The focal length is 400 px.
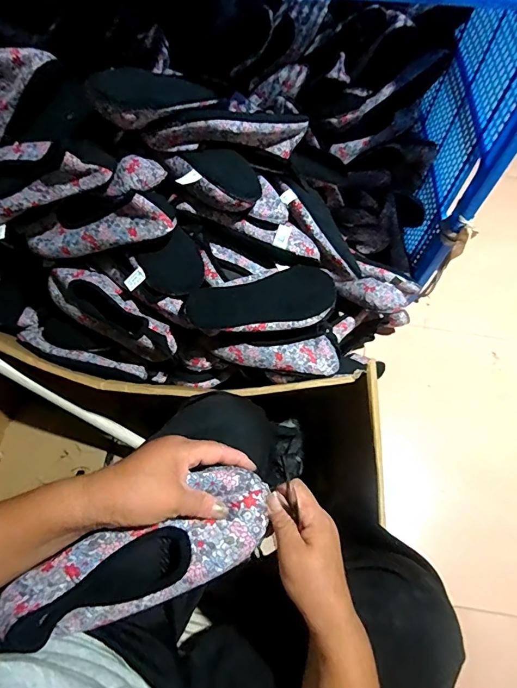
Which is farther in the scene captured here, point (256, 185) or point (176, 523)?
point (256, 185)

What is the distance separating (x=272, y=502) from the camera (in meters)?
0.378

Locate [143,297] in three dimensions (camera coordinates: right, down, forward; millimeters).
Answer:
(-178, -72, 621)

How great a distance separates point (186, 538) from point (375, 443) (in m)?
0.332

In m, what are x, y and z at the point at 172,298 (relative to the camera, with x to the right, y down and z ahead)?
(-0.130, -0.069, 0.607)

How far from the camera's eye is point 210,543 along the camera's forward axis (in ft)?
1.168

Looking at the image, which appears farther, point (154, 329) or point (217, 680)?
point (154, 329)

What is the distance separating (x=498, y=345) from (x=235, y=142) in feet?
2.660

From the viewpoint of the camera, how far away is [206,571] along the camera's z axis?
0.356 metres

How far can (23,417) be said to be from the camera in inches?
34.52

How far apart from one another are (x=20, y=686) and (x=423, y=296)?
3.373ft

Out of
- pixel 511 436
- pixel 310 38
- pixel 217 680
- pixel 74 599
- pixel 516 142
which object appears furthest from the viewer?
pixel 511 436

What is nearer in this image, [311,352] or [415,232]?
[311,352]

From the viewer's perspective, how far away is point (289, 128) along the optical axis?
62.7 centimetres

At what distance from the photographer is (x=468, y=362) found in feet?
3.343

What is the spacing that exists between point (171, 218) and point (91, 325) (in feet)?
0.699

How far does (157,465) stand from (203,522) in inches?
2.85

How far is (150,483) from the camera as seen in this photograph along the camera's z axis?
1.102ft

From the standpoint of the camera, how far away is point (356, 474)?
2.505 feet

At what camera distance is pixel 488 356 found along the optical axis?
100.6 centimetres

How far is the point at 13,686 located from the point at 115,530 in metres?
0.113

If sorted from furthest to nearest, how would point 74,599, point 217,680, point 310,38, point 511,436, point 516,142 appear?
point 511,436 → point 310,38 → point 516,142 → point 217,680 → point 74,599

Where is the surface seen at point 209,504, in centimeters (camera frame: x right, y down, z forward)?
(-4.4, 14.5, 36.2)
